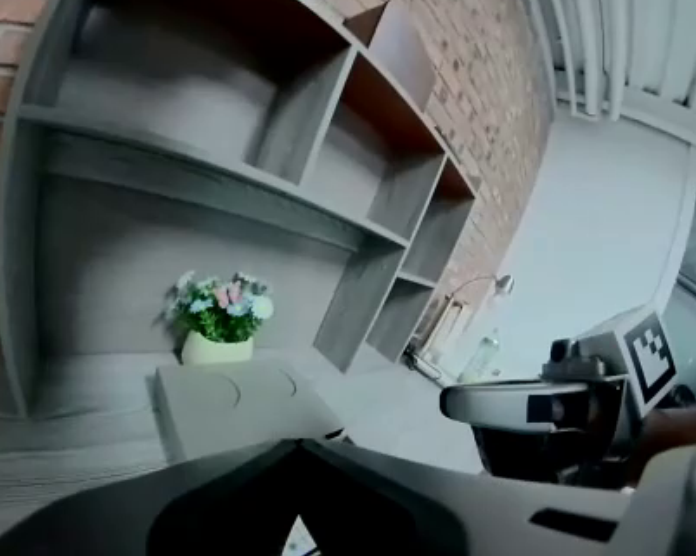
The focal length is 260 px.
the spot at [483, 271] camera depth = 163.3 cm
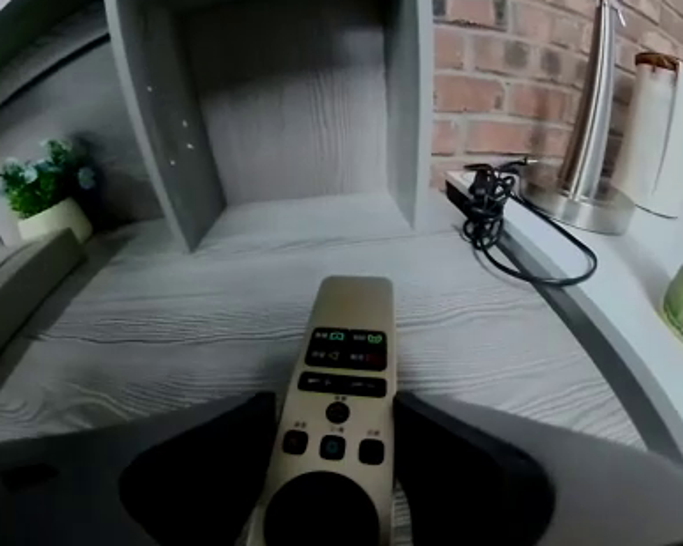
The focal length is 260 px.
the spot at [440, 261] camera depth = 22.8 cm
